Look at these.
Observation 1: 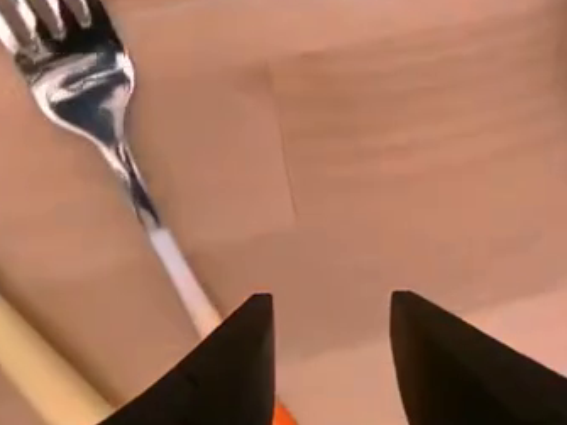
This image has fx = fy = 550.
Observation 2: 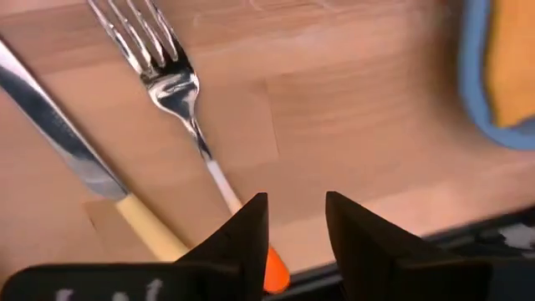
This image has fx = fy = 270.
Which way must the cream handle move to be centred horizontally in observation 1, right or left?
right
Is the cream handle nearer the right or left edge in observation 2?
left
